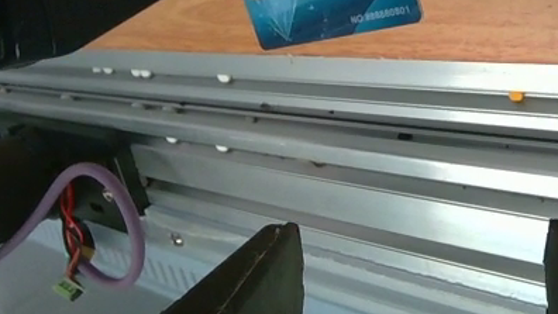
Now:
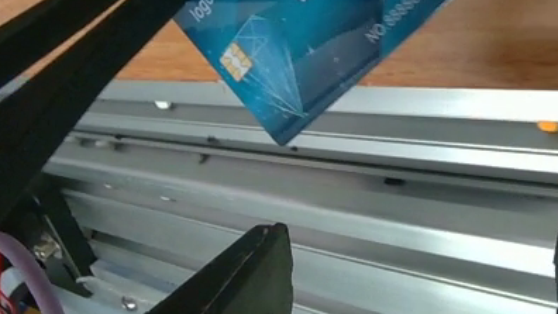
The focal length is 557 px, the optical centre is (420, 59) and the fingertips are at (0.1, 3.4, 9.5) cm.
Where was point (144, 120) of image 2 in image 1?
[206, 89]
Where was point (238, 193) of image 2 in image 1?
[284, 142]
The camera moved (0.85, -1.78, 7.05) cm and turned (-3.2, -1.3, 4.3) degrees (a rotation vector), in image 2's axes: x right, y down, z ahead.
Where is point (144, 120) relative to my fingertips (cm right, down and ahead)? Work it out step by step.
In image 1: (206, 89)
Lens distortion: small
With the camera's turn undone = (206, 89) rotated by (3.2, 1.3, -4.3) degrees = (222, 73)
Disparity in x = 222 − 144 = 78 px
Pixels from centre = 222 − 420 = -198 px
Depth = (focal length × move right − pixels from centre × move ahead) / disparity = (557 × 0.85 − (-198) × 7.05) / 78 = (473.45 − (-1395.9)) / 78 = 1869.35 / 78 = 24.0 cm
Right of the camera = (x − centre x) × depth / focal length = (144 − 420) × 24.0 / 557 = -11.9 cm
Down from the camera = (y − centre y) × depth / focal length = (120 − 59) × 24.0 / 557 = 2.6 cm
Offset = (right, down, depth) − fingertips = (-11.9, 2.6, 24.0) − (0.1, 3.4, 9.5) = (-12.0, -0.8, 14.5) cm
If I closed now, would that point be between the fingertips? no
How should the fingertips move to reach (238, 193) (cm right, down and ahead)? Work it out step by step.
In image 1: (284, 142)
Lens distortion: small
With the camera's turn undone = (284, 142) rotated by (3.2, 1.3, -4.3) degrees = (304, 119)
Disparity in y = 119 − 193 = -74 px
Pixels from centre = 119 − 59 = 60 px
Depth = (focal length × move down − pixels from centre × move ahead) / disparity = (557 × (-1.78) − 60 × 7.05) / (-74) = (-991.46 − 423) / (-74) = -1414.46 / (-74) = 19.1 cm
Right of the camera = (x − centre x) × depth / focal length = (238 − 420) × 19.1 / 557 = -6.2 cm
Down from the camera = (y − centre y) × depth / focal length = (193 − 59) × 19.1 / 557 = 4.6 cm
Offset = (right, down, depth) − fingertips = (-6.2, 4.6, 19.1) − (0.1, 3.4, 9.5) = (-6.3, 1.2, 9.6) cm
If I closed now, would that point be between the fingertips? no
